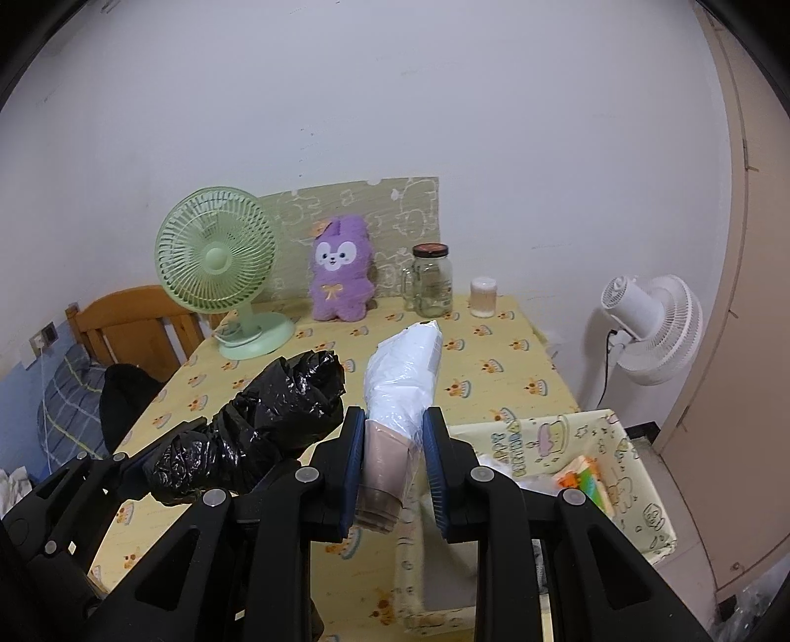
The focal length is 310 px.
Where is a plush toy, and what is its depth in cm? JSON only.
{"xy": [341, 288], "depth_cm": 60.8}
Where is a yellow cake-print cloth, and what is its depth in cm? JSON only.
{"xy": [497, 373], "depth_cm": 45.0}
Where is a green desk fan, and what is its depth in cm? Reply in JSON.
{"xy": [215, 241], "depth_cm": 39.8}
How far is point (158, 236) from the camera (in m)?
0.353
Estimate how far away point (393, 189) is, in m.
0.608
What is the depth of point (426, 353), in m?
0.138
